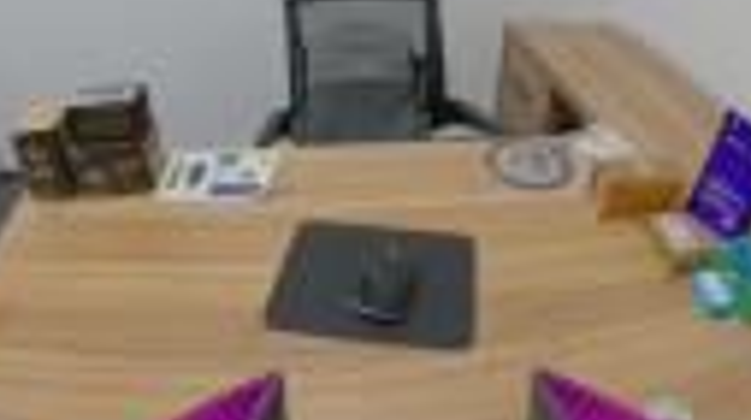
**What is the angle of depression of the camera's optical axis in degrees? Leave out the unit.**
38

